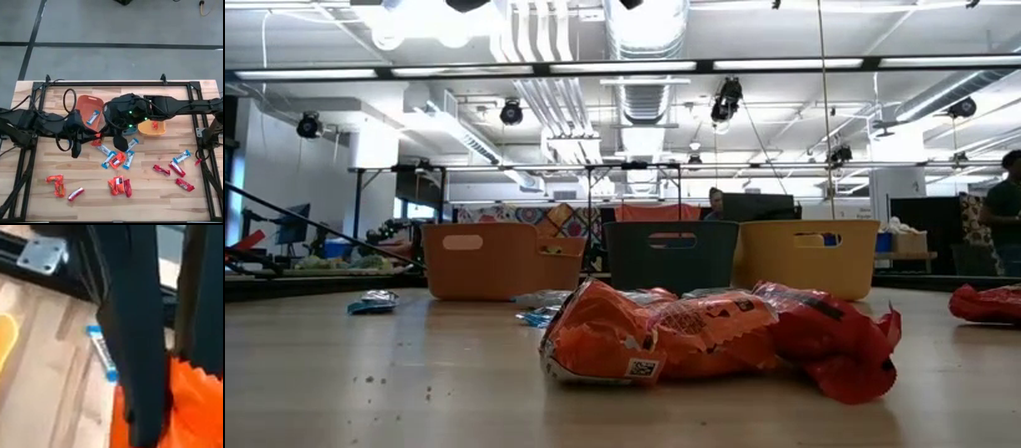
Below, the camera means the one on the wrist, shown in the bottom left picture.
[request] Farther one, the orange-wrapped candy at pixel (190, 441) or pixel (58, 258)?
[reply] pixel (58, 258)
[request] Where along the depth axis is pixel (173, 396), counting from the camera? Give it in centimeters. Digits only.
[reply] 10.1
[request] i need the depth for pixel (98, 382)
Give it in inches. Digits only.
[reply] 22.4
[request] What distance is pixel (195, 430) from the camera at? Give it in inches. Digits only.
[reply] 3.9
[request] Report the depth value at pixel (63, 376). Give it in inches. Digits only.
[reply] 22.1
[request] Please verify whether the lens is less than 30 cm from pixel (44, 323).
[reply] No
